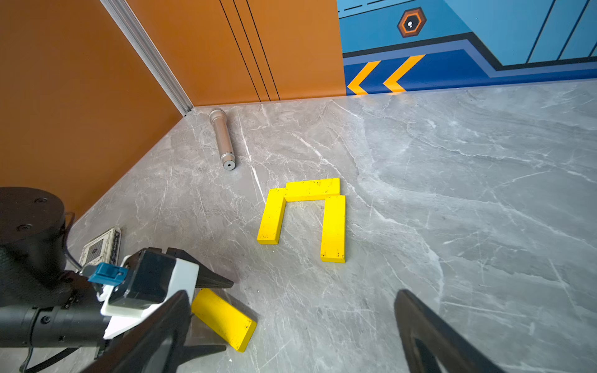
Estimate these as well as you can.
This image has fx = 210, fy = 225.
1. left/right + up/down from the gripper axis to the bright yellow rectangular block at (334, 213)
It's 6 centimetres right and 8 centimetres down.
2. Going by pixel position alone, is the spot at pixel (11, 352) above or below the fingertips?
In the picture, the spot at pixel (11, 352) is below the fingertips.
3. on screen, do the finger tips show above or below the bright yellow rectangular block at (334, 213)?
The finger tips appear below the bright yellow rectangular block at (334, 213) in the photo.
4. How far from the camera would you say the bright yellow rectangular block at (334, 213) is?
Approximately 30 centimetres.
